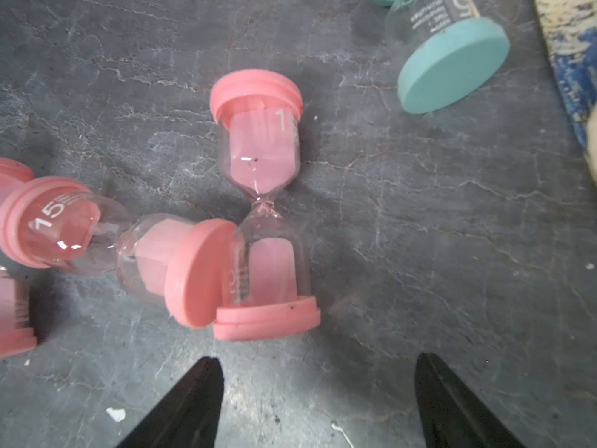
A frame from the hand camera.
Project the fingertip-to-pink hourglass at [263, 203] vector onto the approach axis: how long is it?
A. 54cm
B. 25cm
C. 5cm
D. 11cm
C. 5cm

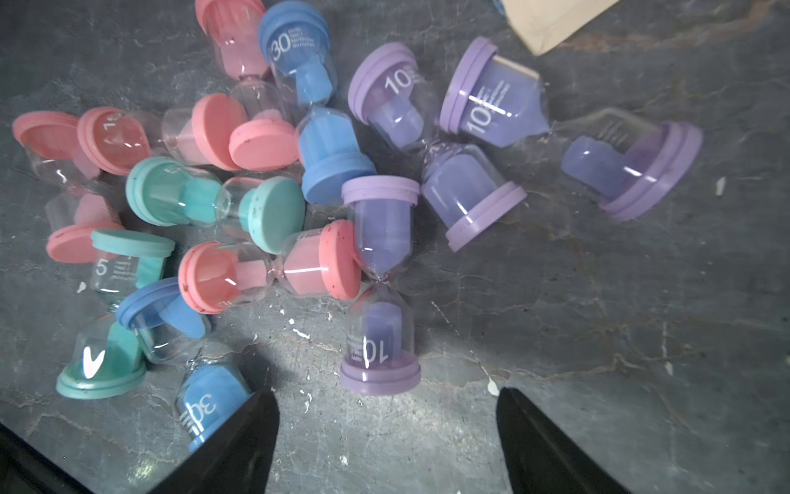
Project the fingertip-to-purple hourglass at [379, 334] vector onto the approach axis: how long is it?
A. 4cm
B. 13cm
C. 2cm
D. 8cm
A. 4cm

